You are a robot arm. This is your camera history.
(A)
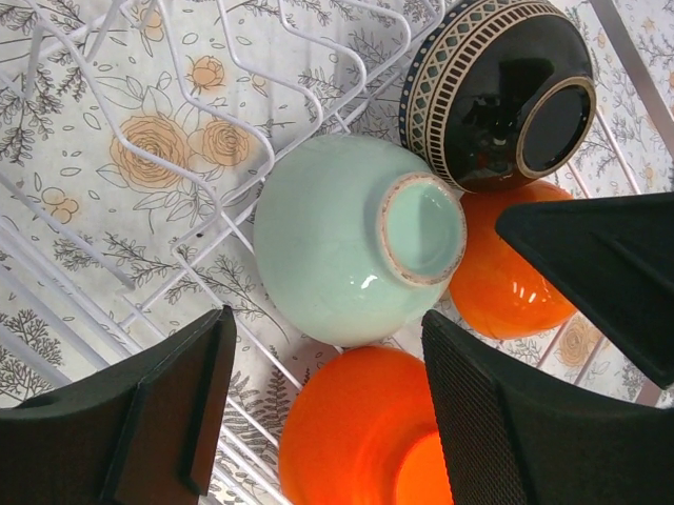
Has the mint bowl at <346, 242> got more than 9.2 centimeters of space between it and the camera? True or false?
true
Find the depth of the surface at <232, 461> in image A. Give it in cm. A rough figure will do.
25 centimeters
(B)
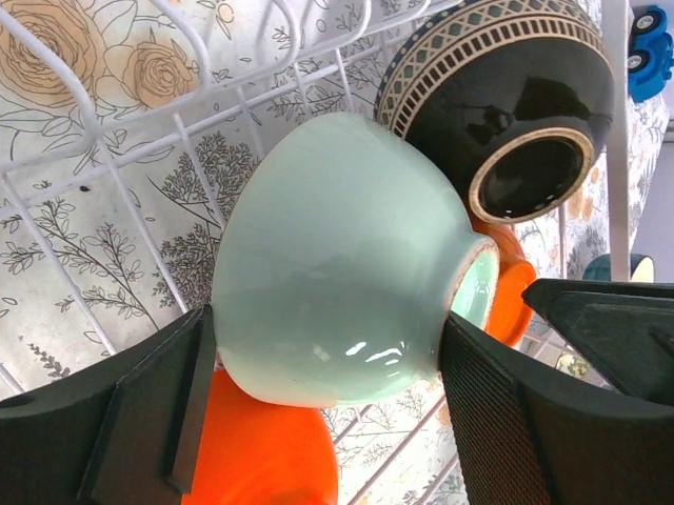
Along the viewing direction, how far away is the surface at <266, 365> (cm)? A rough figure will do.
14 centimeters
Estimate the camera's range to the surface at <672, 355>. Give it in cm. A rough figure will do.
16 centimeters
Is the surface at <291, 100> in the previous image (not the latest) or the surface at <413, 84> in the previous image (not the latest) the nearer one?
the surface at <413, 84> in the previous image (not the latest)
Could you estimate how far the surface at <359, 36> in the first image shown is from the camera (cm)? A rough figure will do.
30 centimeters
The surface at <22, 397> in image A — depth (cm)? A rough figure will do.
21 centimeters
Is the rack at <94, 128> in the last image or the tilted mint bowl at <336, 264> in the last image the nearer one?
the tilted mint bowl
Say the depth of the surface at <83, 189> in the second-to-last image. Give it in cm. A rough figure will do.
22 centimeters
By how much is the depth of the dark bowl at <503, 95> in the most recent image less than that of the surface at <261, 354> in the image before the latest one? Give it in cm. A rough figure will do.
9 centimeters
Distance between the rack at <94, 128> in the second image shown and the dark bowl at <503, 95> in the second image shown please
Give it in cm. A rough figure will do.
16 centimeters
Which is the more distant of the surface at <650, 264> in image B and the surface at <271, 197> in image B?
the surface at <650, 264> in image B
